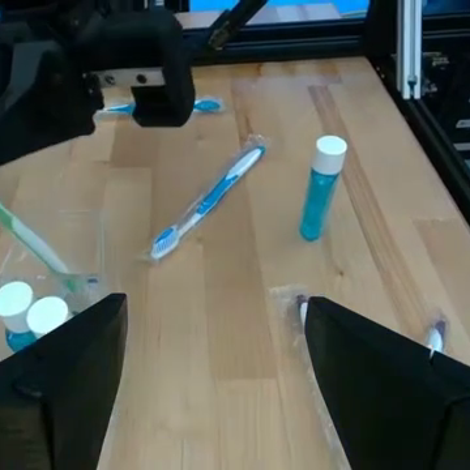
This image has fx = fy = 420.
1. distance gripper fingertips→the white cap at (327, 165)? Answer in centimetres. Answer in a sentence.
The white cap at (327, 165) sits 23.9 centimetres from the gripper's fingertips.
